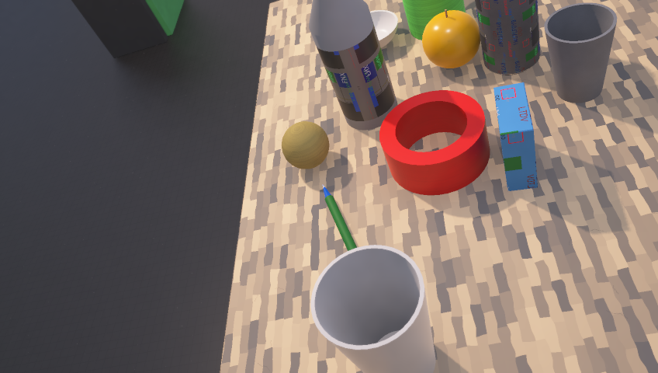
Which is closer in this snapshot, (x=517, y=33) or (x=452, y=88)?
(x=517, y=33)

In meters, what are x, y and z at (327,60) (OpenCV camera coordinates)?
(-0.001, -0.141, 0.614)

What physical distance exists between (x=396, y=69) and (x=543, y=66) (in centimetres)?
18.6

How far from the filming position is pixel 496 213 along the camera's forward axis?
0.541 metres

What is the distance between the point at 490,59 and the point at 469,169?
173mm

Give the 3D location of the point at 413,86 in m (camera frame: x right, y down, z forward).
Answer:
(0.108, -0.128, 0.706)

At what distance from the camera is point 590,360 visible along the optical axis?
0.426 metres

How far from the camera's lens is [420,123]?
62.5cm

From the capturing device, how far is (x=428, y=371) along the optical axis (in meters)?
0.444

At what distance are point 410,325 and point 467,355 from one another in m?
0.121

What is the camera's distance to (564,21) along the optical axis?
22.88 inches

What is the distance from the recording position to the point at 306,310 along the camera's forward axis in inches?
21.19

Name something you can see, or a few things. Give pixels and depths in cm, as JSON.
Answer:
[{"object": "cup", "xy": [375, 311], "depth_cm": 46.8}, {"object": "ball", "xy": [305, 144], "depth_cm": 62.6}]

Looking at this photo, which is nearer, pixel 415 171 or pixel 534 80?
pixel 415 171

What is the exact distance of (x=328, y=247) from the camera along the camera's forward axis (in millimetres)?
580

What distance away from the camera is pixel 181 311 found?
174.2 centimetres

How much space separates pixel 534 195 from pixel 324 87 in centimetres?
33.9
